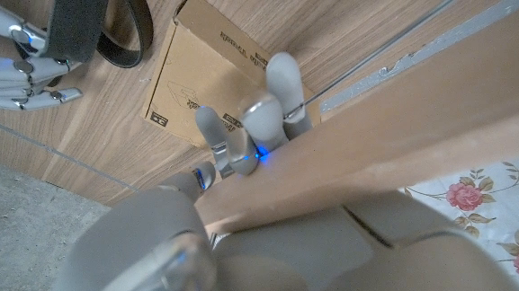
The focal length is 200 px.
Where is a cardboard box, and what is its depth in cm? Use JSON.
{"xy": [210, 70], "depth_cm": 21.1}
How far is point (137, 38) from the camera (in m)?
0.260
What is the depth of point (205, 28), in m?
0.199
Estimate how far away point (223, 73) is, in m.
0.212
